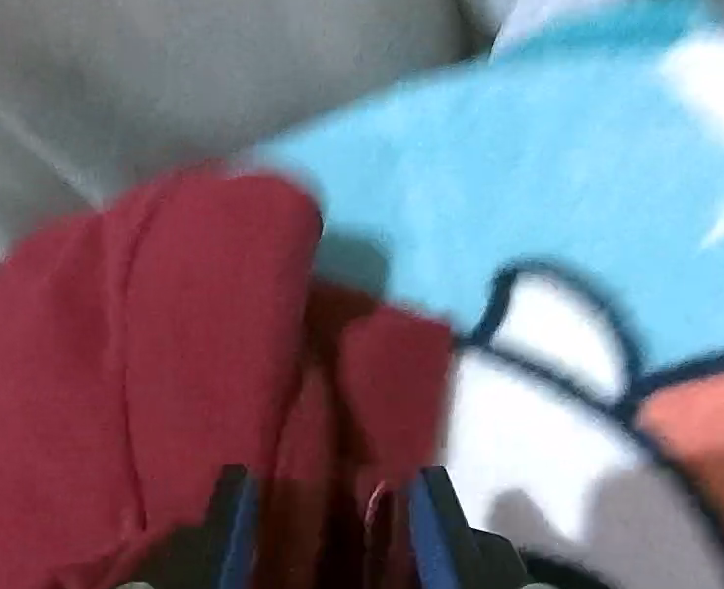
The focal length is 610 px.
Q1. What distance separates the surface at (701,188) from the camera? (in centimetres)
A1. about 17.3 cm

Q2. The surface at (643,497) — depth? (in centimetres)
A2. about 14.7 cm

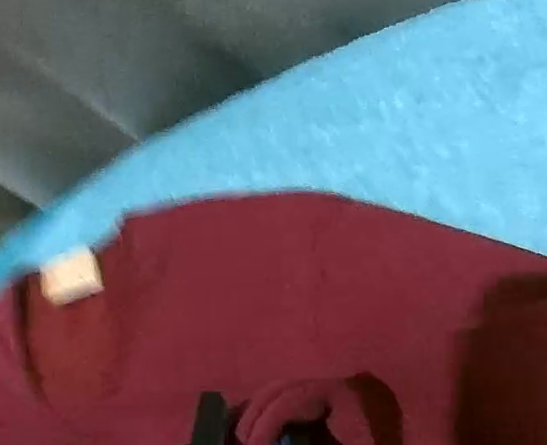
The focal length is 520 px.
Q3. What distance separates the surface at (546,68) from the camera? (in centimetres)
A3. about 15.3 cm

Q4. The surface at (506,93) — depth? (in centimetres)
A4. about 16.0 cm

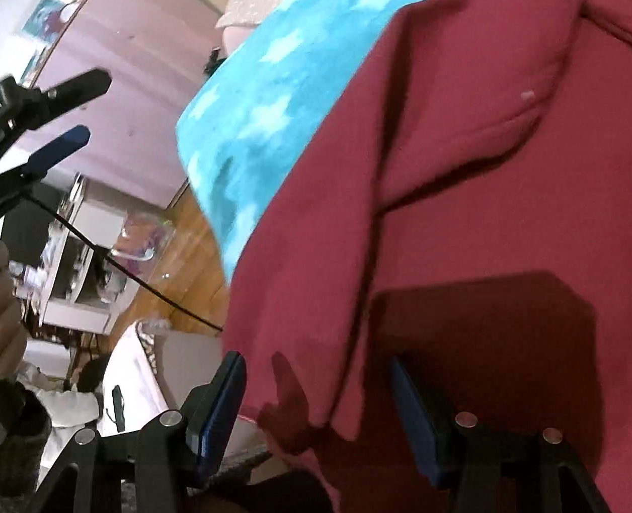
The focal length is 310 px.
Q5. What distance separates the surface at (259,340) from the camera? (in centimetres)
A5. about 13.3 cm

Q6. The surface at (423,135) — depth? (in centimetres)
A6. about 10.1 cm

